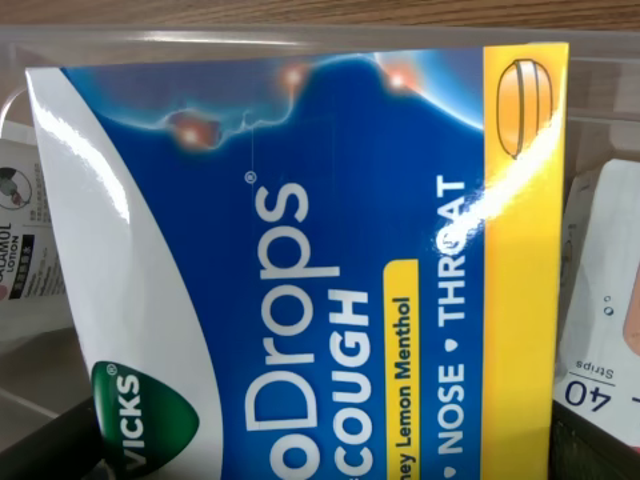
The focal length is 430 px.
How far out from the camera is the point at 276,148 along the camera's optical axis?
0.201 ft

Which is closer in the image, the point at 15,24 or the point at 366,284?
the point at 366,284

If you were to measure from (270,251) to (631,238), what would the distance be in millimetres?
115

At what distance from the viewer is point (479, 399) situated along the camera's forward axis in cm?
6.6

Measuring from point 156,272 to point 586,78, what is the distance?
171 millimetres

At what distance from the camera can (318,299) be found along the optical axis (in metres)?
0.063

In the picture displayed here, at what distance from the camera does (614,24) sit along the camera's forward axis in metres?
0.157

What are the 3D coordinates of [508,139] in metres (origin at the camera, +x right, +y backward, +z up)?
(0.027, -0.060, 0.014)

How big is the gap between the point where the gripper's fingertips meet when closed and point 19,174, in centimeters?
12.8

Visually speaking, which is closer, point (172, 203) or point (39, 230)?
point (172, 203)

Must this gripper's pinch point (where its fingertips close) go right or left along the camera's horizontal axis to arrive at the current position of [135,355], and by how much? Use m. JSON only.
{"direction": "left", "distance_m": 0.030}

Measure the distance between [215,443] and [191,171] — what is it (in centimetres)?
4.1

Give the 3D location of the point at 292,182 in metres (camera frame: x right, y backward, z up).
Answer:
(-0.004, -0.061, 0.008)

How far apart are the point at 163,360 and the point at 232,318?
0.012m

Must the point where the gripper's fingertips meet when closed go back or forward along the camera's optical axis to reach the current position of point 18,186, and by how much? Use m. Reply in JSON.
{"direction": "forward", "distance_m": 0.050}

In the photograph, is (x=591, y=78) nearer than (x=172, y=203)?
No

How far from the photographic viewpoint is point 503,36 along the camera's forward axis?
0.170 metres

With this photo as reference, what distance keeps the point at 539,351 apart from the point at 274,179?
4.7cm

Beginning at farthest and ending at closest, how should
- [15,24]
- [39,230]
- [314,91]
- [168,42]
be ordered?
[15,24] → [168,42] → [39,230] → [314,91]

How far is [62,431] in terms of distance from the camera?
6.7 cm

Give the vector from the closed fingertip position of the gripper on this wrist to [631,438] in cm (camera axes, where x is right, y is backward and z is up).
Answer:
(8.6, -2.5, -2.2)

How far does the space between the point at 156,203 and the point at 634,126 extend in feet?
0.560

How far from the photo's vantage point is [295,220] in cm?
6.2

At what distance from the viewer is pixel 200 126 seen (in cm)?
6.1

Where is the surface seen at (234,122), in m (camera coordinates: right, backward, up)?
(-0.012, -0.061, 0.017)

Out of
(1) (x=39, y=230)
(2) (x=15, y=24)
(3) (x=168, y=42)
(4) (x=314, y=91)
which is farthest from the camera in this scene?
(2) (x=15, y=24)

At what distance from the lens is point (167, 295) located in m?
0.064
